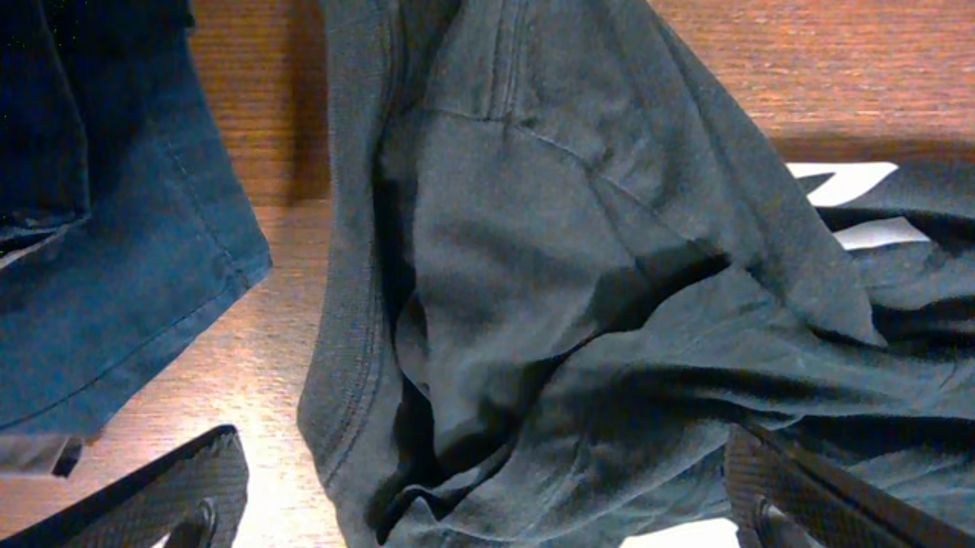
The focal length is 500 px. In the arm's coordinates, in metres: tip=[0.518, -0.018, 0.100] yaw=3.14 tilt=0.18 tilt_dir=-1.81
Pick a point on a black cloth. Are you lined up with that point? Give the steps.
Black cloth: at (604, 297)
Where the gripper would land: (477, 310)
Gap right in the image: about 0.045 m
Gap up in the image: about 0.002 m
Image right, in the arm's axes = (cos(yaw), sin(yaw)) = (cos(3.14), sin(3.14)) = (-1.000, 0.002)
Image up, in the arm's axes = (-sin(yaw), cos(yaw)) = (-0.002, -1.000)
Move = gap right * image right + gap up * image up = 0.045 * (-1.000, 0.002) + 0.002 * (-0.002, -1.000) = (-0.045, -0.002) m
Goal = tip + move = (0.518, -0.018) + (-0.045, -0.002) = (0.473, -0.020) m
Length of the move = sqrt((-0.045)^2 + (-0.002)^2) = 0.045 m
Lined up (within 0.02 m)? 0.045 >= 0.02, so no
